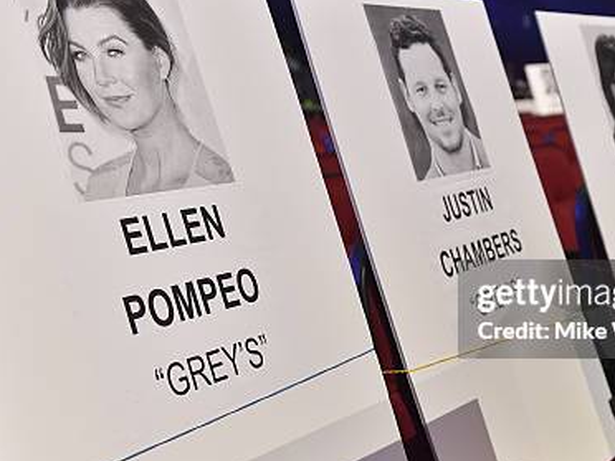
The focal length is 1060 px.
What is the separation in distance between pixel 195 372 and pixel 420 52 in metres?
0.85

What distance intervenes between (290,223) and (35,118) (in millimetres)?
421

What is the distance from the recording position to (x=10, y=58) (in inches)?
44.2

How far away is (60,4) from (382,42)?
68 cm

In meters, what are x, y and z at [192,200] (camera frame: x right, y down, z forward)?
(-0.14, -0.04, 1.29)

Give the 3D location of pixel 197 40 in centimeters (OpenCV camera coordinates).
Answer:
(-15, -25, 140)

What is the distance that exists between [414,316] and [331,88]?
0.37 metres

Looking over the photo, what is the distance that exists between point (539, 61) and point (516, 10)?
1.21 m

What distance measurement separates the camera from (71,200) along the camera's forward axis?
1136mm

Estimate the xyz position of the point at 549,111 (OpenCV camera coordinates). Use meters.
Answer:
(2.74, -1.35, 11.78)

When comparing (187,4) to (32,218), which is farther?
(187,4)

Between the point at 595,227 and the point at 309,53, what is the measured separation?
107cm

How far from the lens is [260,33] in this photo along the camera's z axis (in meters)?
1.52

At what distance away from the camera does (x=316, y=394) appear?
1400mm

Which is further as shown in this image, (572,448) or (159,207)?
(572,448)

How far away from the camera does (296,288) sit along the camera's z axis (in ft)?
4.64

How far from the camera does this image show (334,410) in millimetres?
1422

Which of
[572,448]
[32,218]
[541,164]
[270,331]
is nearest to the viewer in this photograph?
[32,218]

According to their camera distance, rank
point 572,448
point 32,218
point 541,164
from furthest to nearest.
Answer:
point 541,164 > point 572,448 > point 32,218

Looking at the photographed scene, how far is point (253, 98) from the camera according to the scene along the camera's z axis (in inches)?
57.6

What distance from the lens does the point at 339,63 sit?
164 cm

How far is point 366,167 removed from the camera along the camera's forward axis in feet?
5.27
